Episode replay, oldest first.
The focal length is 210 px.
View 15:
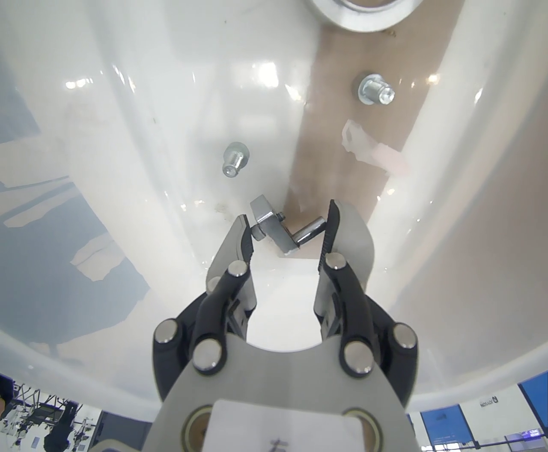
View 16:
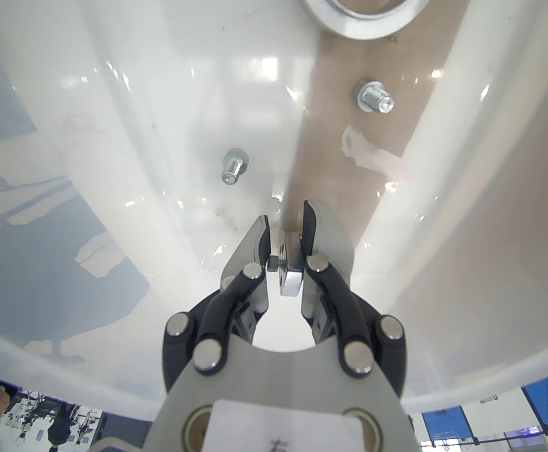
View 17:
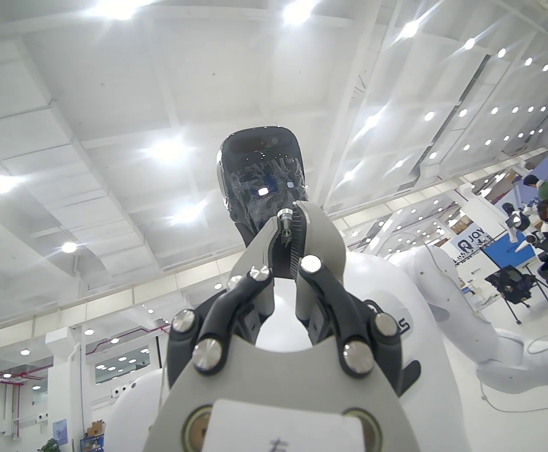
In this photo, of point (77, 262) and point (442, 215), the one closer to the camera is point (77, 262).
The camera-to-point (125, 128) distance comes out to 2879 millimeters.
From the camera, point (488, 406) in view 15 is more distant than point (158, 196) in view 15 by 2431 millimeters.
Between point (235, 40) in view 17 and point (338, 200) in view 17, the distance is 4036 millimeters.
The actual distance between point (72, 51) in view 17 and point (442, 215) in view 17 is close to 8229 millimeters.
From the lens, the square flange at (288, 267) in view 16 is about 111 millimeters away.
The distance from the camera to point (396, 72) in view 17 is 3465 millimeters.
